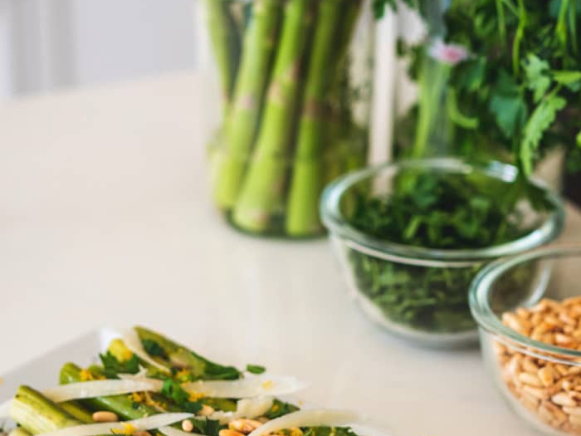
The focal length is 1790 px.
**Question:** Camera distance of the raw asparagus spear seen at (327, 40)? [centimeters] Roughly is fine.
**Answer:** 85

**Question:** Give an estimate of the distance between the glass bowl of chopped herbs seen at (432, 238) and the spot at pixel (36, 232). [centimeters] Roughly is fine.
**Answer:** 22

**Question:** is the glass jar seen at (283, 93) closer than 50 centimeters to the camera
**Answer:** Nope.

